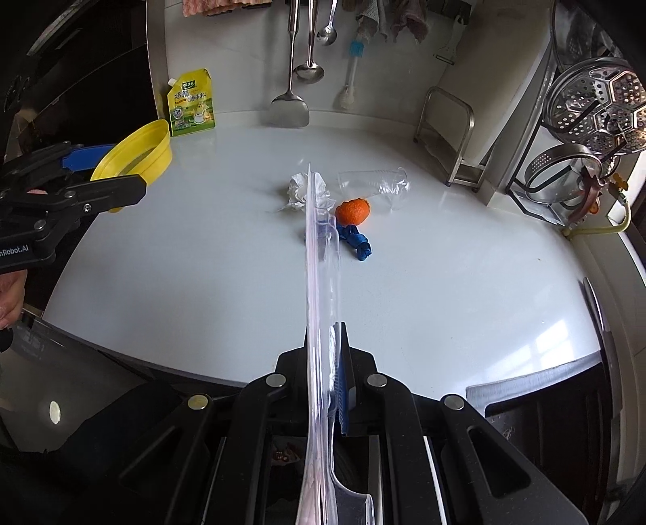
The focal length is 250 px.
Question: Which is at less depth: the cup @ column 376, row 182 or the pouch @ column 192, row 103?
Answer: The cup.

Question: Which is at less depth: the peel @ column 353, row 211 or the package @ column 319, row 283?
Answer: The package.

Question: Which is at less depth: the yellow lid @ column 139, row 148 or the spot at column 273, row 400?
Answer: The spot at column 273, row 400.

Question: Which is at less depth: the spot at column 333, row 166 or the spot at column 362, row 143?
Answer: The spot at column 333, row 166.

